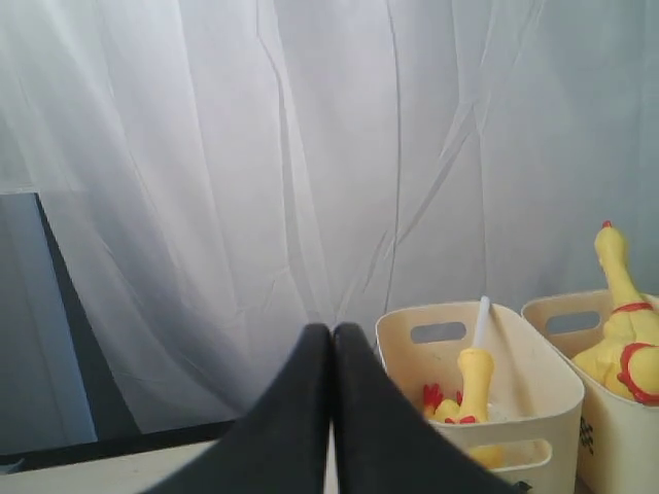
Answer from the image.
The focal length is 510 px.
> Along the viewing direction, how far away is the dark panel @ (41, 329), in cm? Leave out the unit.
97.0
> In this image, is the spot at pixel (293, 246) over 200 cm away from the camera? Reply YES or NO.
NO.
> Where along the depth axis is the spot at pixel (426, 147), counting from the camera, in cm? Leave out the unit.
76.1
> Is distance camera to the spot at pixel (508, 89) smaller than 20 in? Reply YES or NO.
NO.
